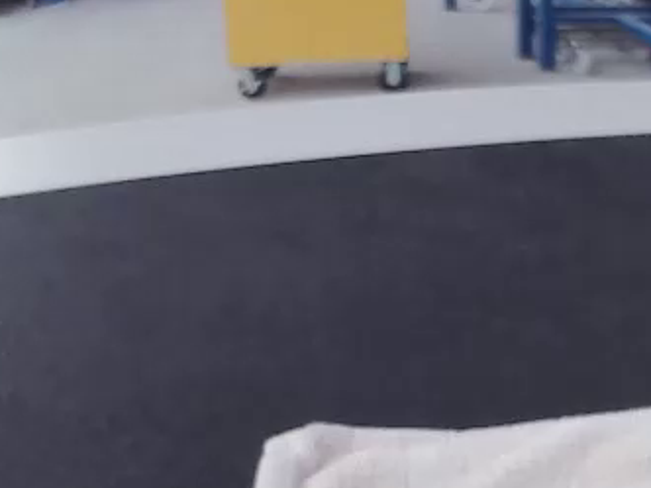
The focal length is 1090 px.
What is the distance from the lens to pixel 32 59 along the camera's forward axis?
496.7 cm

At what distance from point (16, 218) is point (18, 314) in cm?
18.2

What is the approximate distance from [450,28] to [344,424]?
4897 millimetres

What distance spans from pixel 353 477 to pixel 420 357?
115mm

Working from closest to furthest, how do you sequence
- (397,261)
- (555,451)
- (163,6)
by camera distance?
(555,451), (397,261), (163,6)

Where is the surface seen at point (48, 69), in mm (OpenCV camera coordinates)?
(-1271, -819, 4750)

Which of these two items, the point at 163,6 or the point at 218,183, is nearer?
the point at 218,183

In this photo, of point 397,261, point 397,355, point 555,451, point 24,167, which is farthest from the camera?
point 24,167

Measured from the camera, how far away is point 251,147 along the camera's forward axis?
0.937 metres

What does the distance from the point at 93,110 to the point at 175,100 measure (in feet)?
1.045

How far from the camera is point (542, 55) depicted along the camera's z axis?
4.499 m

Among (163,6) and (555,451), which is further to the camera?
(163,6)

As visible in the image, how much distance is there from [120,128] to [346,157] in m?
0.269

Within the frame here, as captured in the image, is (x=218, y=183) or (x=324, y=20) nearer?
(x=218, y=183)

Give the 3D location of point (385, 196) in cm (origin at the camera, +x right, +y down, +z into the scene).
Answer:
(4.4, -3.5, 79.6)

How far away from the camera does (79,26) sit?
18.415 feet

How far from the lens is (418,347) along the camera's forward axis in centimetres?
57.2

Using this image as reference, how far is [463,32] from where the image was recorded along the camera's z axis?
16.756 feet

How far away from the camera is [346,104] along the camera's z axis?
1.061 m

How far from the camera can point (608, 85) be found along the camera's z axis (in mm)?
1114

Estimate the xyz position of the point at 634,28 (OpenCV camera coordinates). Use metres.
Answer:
(1.313, -0.951, 4.408)

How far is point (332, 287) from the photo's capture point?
2.128 ft

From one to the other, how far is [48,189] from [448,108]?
393mm
